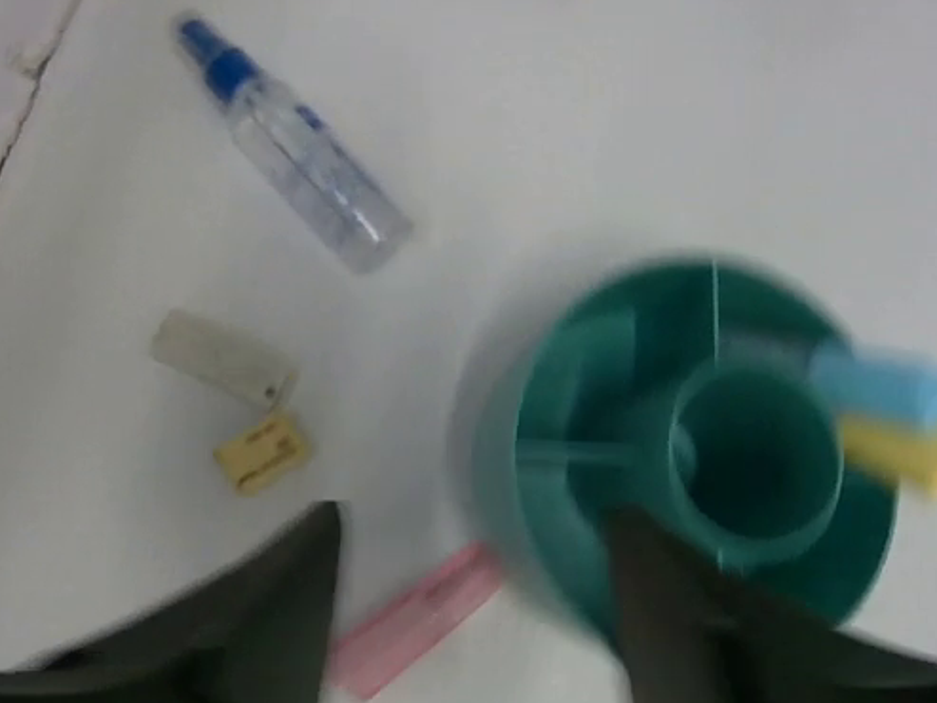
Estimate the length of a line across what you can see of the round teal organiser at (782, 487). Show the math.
True size: about 13.9 cm
Edges: (473, 455), (832, 434)
Size in the image = sqrt((832 - 473)^2 + (455 - 434)^2) = 360 px
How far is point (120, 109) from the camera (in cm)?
31.9
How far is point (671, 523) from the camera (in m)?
0.231
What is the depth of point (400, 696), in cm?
31.0
